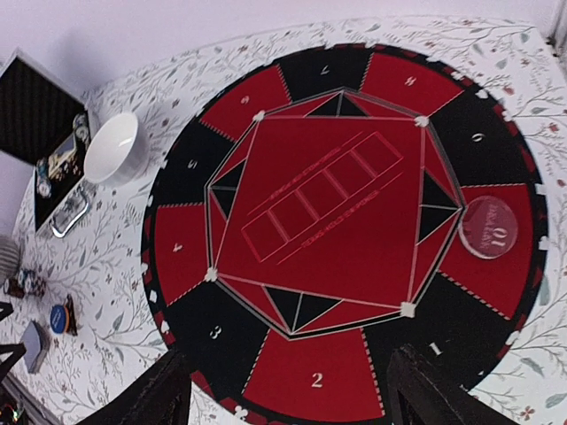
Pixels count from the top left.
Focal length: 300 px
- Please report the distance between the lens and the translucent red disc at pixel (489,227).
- roughly 24.0 centimeters
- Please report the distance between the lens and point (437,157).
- roughly 28.5 centimeters
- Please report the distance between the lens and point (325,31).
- roughly 41.2 centimeters
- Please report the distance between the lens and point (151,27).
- roughly 45.9 centimeters
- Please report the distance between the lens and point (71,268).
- roughly 41.0 centimeters
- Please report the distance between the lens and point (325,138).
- roughly 33.6 centimeters
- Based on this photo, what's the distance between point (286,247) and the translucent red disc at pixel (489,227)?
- roughly 20.3 centimeters
